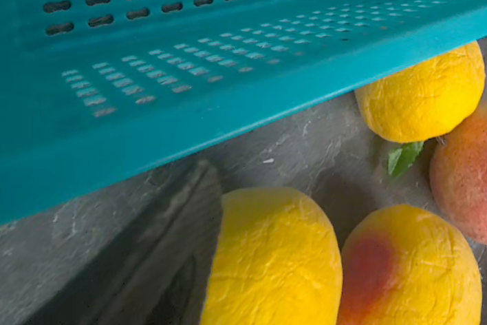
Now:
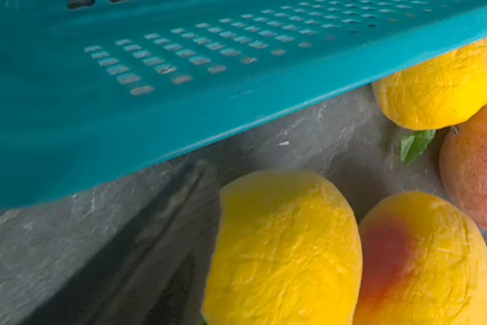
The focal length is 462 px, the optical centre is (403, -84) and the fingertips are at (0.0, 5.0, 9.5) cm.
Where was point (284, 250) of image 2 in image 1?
[257, 268]
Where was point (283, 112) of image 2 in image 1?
[247, 128]
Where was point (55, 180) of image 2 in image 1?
[29, 197]
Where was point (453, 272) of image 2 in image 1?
[437, 285]
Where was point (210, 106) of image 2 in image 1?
[173, 124]
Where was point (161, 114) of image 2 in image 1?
[125, 133]
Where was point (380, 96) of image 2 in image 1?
[364, 110]
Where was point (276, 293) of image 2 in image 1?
[249, 310]
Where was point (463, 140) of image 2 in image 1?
[451, 151]
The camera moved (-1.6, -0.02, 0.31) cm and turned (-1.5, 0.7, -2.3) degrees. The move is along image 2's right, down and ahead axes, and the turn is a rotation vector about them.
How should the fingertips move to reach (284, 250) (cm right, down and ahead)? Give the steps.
In image 1: (257, 268)
Lens distortion: small
Corrected for the turn = (257, 268) rotated by (1.5, -0.7, 2.3) degrees = (240, 245)
Shift in x = 240 - 284 = -44 px
Pixels from centre = 240 - 403 = -163 px
Depth = (focal length × move right - pixels from centre × move ahead) / shift = (462 × (-1.6) - (-163) × 0.31) / (-44) = (-739.2 - (-50.53)) / (-44) = -688.67 / (-44) = 15.7 cm
Right of the camera ≈ -4.0 cm
Down from the camera ≈ 10.7 cm
From the fingertips = (right, down, depth) - fingertips = (-4.0, 10.7, 15.7) - (0.0, 5.0, 9.5) = (-4.0, 5.7, 6.2) cm
Between the fingers? no
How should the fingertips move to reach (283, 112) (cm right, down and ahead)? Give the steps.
In image 1: (247, 128)
Lens distortion: small
Corrected for the turn = (247, 128) rotated by (1.5, -0.7, 2.3) degrees = (234, 108)
Shift in x = 234 - 283 = -49 px
Pixels from centre = 234 - 403 = -169 px
Depth = (focal length × move right - pixels from centre × move ahead) / shift = (462 × (-1.6) - (-169) × 0.31) / (-49) = (-739.2 - (-52.39)) / (-49) = -686.81 / (-49) = 14.0 cm
Right of the camera ≈ -3.6 cm
Down from the camera ≈ 5.5 cm
From the fingertips = (right, down, depth) - fingertips = (-3.6, 5.5, 14.0) - (0.0, 5.0, 9.5) = (-3.6, 0.5, 4.5) cm
Between the fingers? no
